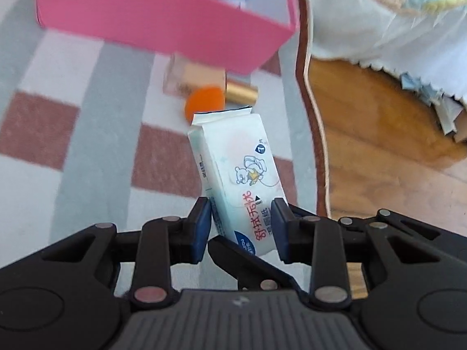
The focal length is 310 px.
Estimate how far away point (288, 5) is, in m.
0.345
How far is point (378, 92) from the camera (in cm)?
62.0
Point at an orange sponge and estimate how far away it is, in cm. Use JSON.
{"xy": [207, 98], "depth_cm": 30.6}
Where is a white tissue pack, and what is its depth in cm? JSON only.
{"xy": [232, 152], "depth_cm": 16.1}
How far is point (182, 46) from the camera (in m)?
0.340
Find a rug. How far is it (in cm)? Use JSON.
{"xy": [38, 135], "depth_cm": 23.4}
